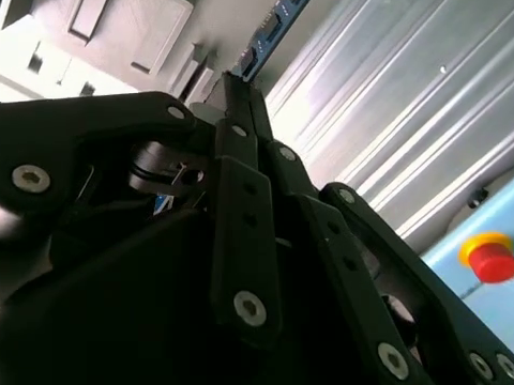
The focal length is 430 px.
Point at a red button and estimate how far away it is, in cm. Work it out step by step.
Location: (493, 263)
Endpoints: (475, 274), (511, 252)
Span in the image = √((511 − 475)² + (274 − 252)²) = 42 px
Real span ≈ 2.8 cm
Distance = focal length × real span ÷ span in the image = 430 × 2.8 ÷ 42 = 28.7 cm
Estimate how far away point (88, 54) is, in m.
0.28
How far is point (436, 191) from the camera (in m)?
0.33
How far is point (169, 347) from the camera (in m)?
0.06
